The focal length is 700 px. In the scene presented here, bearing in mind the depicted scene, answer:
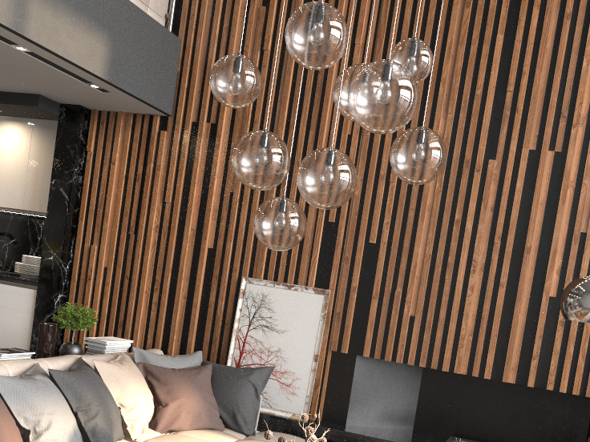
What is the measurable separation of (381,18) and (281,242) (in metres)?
2.84

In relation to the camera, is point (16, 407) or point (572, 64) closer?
point (16, 407)

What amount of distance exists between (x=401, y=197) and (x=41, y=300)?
3.14m

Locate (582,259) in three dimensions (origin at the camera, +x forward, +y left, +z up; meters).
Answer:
(4.68, -1.94, -0.26)

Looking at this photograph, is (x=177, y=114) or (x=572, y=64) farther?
(x=177, y=114)

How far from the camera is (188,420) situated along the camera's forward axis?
4552 mm

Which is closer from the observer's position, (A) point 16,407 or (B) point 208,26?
(A) point 16,407

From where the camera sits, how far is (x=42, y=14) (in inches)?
176

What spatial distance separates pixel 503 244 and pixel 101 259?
3.25 meters

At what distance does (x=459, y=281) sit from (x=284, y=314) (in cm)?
134

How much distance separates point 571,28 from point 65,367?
3.97 m

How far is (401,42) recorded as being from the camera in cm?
270

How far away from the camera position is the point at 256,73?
2.61 metres

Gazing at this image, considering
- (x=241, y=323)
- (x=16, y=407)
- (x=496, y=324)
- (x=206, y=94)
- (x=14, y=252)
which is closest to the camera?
(x=16, y=407)

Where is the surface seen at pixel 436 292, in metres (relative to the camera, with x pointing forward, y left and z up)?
(4.97, -1.01, -0.51)

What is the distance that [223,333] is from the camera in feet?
18.1

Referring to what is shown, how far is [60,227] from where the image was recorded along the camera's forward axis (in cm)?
599

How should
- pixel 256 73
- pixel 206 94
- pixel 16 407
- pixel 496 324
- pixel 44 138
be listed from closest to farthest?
pixel 256 73 → pixel 16 407 → pixel 496 324 → pixel 206 94 → pixel 44 138

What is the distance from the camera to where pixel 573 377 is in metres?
4.59

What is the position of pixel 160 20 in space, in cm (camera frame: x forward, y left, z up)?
(584, 104, 154)

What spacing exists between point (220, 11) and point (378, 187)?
193 centimetres

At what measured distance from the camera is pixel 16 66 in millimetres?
5122

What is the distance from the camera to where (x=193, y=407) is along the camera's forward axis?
459 centimetres
